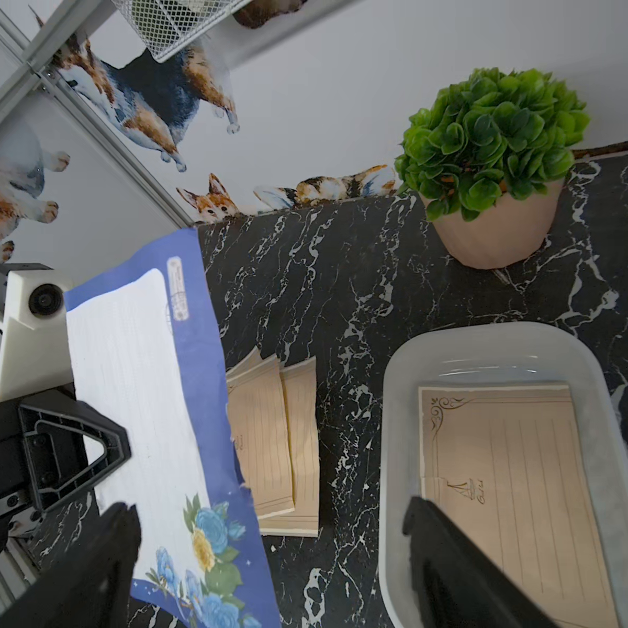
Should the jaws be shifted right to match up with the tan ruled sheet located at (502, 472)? Yes.
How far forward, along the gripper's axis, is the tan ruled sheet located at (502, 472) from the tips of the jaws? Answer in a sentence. Looking down the gripper's axis, the fingertips are behind the tan ruled sheet located at (502, 472) by 6in.
